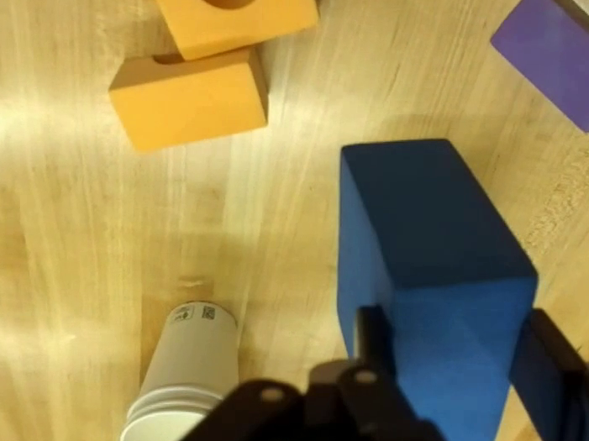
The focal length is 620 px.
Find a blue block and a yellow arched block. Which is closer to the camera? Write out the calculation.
Blue block: at (433, 262), depth ≈ 15.7 cm
Yellow arched block: at (184, 102), depth ≈ 32.4 cm
Compare the depths: 15.7 < 32.4
Closer: blue block
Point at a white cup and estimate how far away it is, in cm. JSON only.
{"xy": [191, 377], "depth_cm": 41.6}
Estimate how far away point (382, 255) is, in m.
0.160
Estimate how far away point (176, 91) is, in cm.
32.0
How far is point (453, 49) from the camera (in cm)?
35.1
